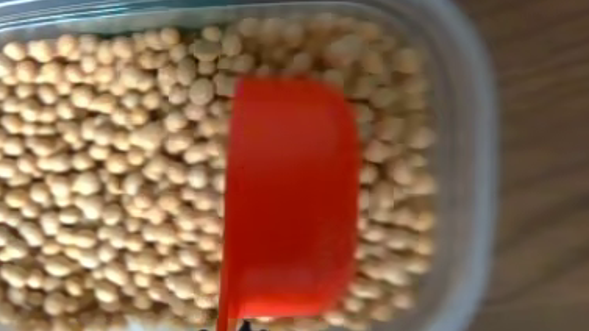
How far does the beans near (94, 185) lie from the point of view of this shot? Roughly 145 mm.
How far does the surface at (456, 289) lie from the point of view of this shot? Roughly 146 mm.
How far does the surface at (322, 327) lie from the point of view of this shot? Roughly 154 mm.
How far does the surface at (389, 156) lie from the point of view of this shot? Roughly 148 mm.
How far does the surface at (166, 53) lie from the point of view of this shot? Roughly 143 mm.
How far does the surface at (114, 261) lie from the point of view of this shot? Roughly 150 mm.
